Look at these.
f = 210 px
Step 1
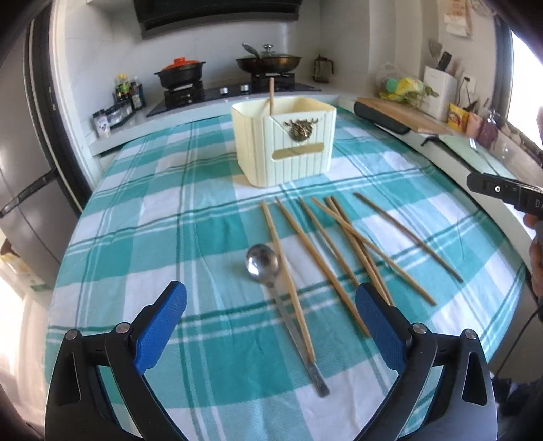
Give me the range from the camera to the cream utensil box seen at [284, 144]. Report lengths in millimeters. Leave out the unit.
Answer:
306
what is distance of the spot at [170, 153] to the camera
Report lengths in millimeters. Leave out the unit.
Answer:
479
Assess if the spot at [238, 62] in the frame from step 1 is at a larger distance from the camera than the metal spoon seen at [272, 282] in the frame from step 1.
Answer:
yes
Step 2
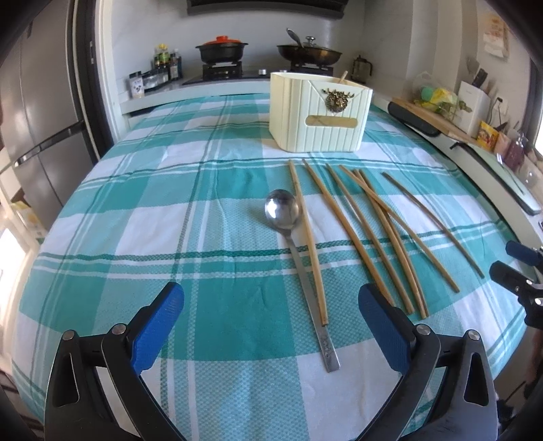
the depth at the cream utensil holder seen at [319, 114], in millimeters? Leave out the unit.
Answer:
287
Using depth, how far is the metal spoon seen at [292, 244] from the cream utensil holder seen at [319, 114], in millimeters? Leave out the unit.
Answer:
216
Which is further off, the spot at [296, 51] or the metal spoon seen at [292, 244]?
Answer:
spot at [296, 51]
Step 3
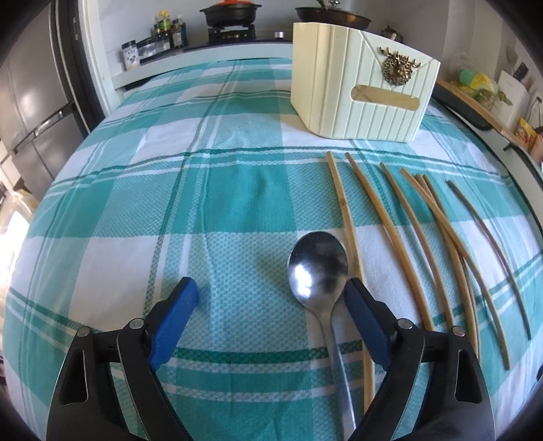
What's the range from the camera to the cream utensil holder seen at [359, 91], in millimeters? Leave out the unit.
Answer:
160
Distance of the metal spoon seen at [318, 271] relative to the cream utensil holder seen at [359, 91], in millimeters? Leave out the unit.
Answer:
175
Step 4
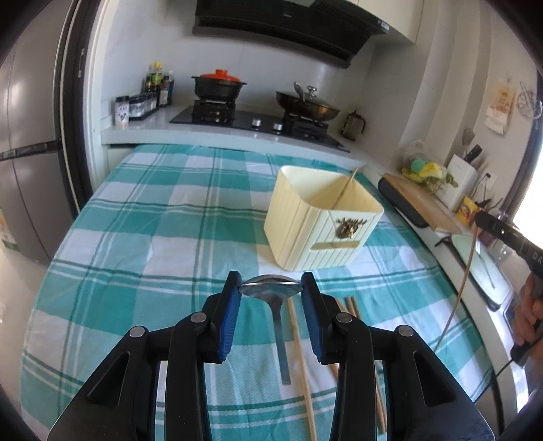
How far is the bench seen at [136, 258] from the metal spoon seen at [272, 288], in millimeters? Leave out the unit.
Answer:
262
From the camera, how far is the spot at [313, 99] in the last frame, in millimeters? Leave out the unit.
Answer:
793
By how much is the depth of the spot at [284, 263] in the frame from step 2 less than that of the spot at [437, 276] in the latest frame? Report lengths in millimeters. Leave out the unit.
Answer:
219
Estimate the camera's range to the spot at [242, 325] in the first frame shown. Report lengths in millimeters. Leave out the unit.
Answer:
191
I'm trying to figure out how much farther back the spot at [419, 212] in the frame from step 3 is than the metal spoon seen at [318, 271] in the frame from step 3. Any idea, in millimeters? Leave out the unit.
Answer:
43
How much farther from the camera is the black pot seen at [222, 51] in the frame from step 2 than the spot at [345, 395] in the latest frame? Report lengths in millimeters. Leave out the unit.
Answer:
633
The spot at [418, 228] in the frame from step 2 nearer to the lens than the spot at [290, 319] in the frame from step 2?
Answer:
no
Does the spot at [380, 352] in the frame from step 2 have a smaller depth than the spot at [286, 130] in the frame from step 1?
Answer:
yes
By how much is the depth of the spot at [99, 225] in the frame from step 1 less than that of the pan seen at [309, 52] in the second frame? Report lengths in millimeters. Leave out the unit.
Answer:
370
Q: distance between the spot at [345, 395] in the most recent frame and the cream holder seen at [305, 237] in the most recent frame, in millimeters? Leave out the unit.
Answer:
249
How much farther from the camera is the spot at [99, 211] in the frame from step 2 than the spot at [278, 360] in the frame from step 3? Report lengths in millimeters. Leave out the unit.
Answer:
132
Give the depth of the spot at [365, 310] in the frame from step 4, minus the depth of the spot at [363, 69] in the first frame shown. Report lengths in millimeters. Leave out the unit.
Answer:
-451
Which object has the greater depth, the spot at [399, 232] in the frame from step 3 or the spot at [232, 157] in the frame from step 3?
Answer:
spot at [232, 157] in the frame from step 3
